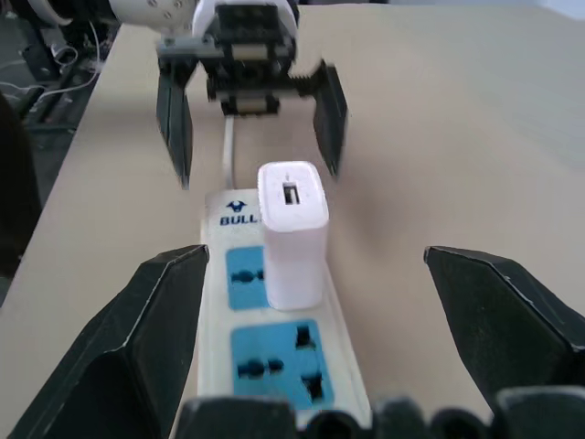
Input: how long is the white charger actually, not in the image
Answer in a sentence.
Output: The actual length of the white charger is close to 2.6 in.
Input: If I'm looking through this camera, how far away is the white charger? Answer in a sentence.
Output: The depth of the white charger is 5.8 in.
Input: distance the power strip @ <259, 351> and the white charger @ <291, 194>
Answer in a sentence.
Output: The straight-line distance between the power strip @ <259, 351> and the white charger @ <291, 194> is 2.6 in.
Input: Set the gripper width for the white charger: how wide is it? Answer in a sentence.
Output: To fit around the white charger, the fingers should spread 1.0 in.
